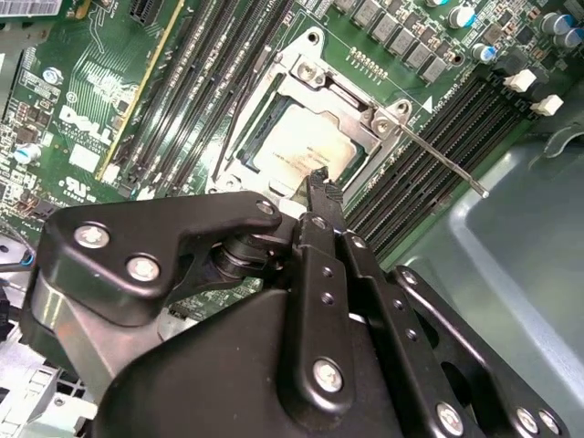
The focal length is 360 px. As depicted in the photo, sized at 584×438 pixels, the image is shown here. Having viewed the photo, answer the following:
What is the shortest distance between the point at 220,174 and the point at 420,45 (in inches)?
4.51

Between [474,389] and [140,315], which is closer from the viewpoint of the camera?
[140,315]

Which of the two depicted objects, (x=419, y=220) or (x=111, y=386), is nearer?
(x=111, y=386)

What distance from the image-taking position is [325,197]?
0.15 metres

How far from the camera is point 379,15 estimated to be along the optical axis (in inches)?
6.25

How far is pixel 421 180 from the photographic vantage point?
0.20 meters

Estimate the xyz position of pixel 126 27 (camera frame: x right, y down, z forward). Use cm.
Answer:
(-7.4, -8.5, 16.1)

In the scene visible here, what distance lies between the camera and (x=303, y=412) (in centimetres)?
6.0

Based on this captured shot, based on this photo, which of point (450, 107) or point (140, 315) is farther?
point (450, 107)

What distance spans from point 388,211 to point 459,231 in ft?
0.13

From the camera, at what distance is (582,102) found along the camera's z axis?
0.562ft

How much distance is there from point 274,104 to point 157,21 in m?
0.06

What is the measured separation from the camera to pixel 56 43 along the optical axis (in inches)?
6.41

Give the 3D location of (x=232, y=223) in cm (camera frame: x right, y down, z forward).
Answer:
(-1.6, 0.2, 10.2)

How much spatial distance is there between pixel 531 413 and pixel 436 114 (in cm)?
14.0

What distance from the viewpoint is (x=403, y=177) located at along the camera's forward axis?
19.9cm

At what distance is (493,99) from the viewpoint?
17.7 cm

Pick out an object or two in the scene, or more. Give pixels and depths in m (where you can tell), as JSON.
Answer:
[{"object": "thin locking lever", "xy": [446, 161]}, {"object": "cpu cover", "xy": [343, 98], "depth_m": 0.173}]
